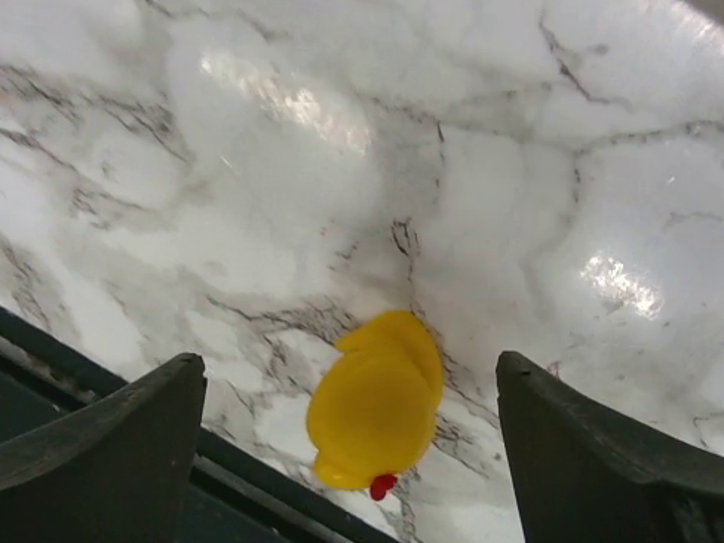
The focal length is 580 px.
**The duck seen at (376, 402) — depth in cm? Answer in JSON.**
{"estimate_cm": 16.9}

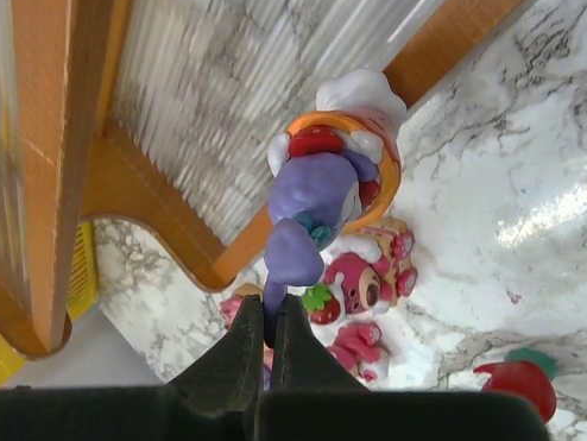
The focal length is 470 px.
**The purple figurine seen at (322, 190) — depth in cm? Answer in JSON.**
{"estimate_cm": 14.6}

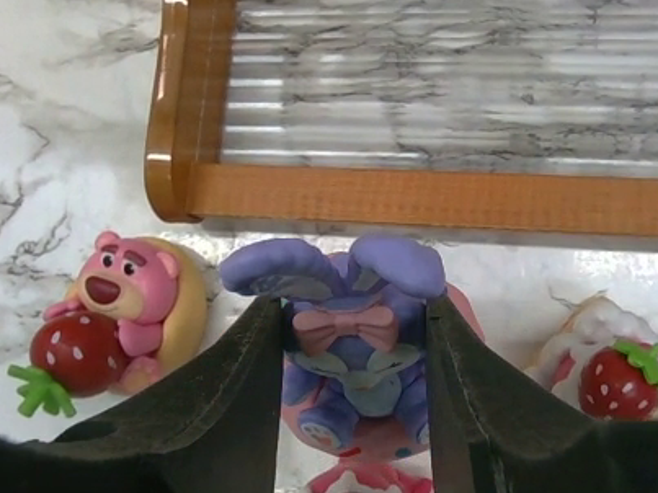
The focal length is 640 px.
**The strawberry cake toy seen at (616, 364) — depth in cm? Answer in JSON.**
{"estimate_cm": 16.3}

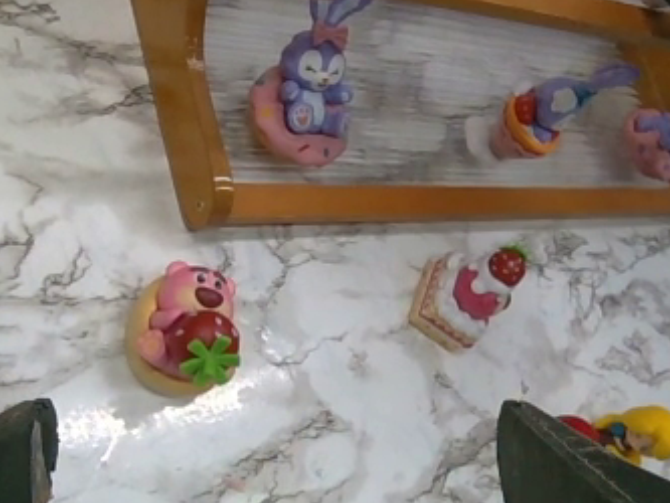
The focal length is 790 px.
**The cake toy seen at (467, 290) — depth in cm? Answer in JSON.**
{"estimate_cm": 45.4}

